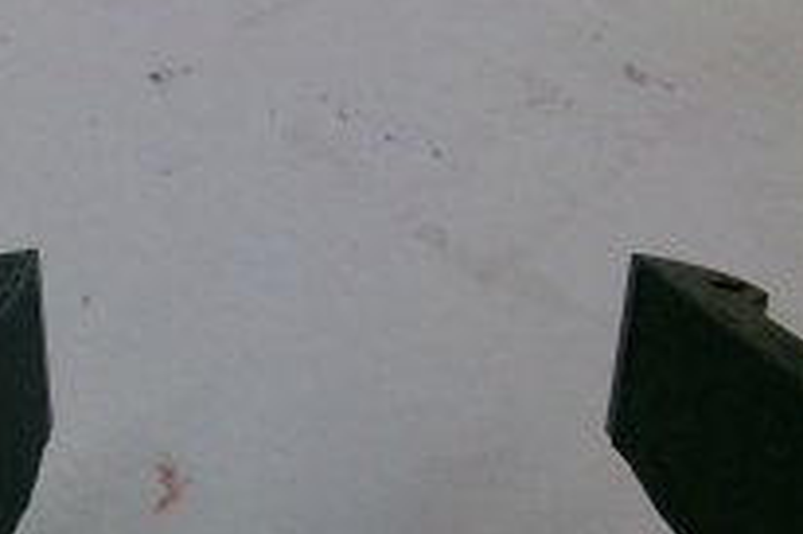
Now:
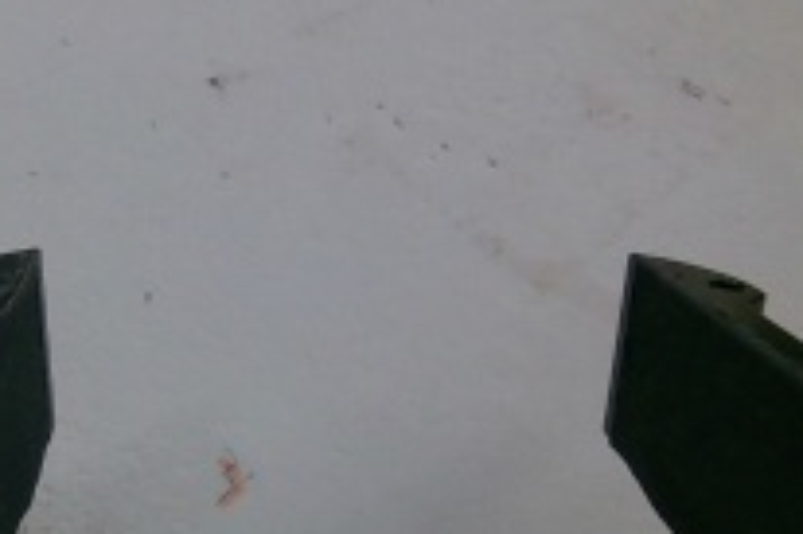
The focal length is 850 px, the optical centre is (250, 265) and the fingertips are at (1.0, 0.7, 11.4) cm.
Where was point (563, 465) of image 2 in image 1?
[507, 462]
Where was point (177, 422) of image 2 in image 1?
[114, 428]
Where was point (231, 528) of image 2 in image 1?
out of view
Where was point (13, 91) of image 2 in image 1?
out of view
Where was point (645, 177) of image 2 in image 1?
[588, 165]
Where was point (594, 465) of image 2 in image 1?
[539, 462]
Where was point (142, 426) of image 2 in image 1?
[78, 433]
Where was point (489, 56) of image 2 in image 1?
[433, 45]
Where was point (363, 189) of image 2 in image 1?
[306, 184]
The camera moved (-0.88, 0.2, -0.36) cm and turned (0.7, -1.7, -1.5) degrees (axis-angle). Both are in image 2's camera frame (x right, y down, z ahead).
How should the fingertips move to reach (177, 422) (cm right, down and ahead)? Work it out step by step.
In image 1: (114, 428)
Lens distortion: small
With the camera's turn undone = (114, 428) rotated by (-0.7, 1.7, 1.5) degrees = (135, 435)
Shift in x = 135 - 177 = -42 px
Pixels from centre = 135 - 250 = -115 px
Depth = (focal length * move right - pixels from centre * move ahead) / shift = (850 * (-0.88) - (-115) * (-0.36)) / (-42) = (-748 - 41.4) / (-42) = -789.4 / (-42) = 18.8 cm
Right of the camera = (x - centre x) * depth / focal length = (177 - 250) * 18.8 / 850 = -1.6 cm
Down from the camera = (y - centre y) * depth / focal length = (422 - 265) * 18.8 / 850 = 3.5 cm
From the fingertips = (right, down, depth) - fingertips = (-1.6, 3.5, 18.8) - (1.0, 0.7, 11.4) = (-2.6, 2.8, 7.4) cm
Between the fingers? no
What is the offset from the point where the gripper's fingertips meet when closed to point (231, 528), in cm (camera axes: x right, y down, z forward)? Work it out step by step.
In image 1: out of view, so can't triangulate
Estimated depth ~ 17.0 cm
Right of the camera = (x - centre x) * depth / focal length = (231 - 250) * 17.0 / 850 = -0.4 cm
Down from the camera = (y - centre y) * depth / focal length = (528 - 265) * 17.0 / 850 = 5.3 cm
From the fingertips = (right, down, depth) - fingertips = (-0.4, 5.3, 17.0) - (1.0, 0.7, 11.4) = (-1.4, 4.6, 5.6) cm
Between the fingers? no
